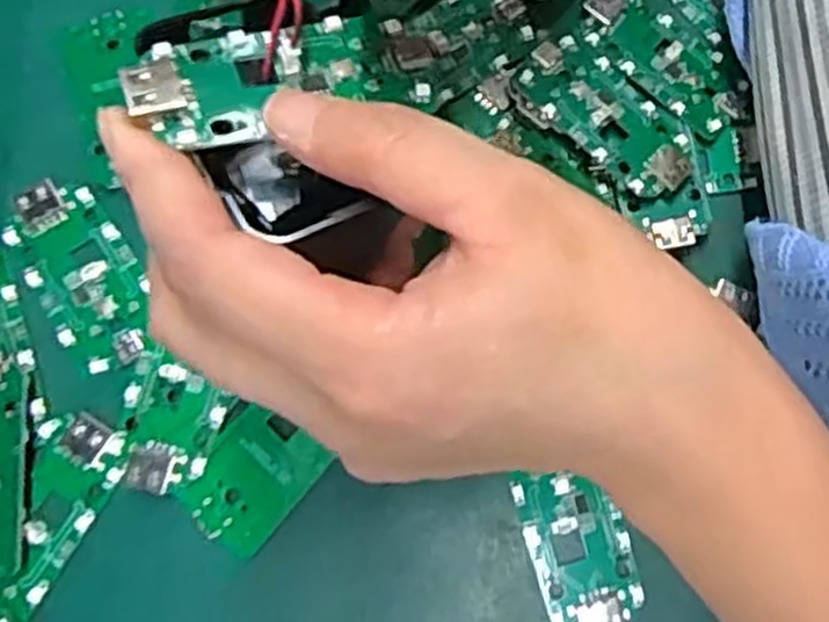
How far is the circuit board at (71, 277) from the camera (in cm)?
28.7
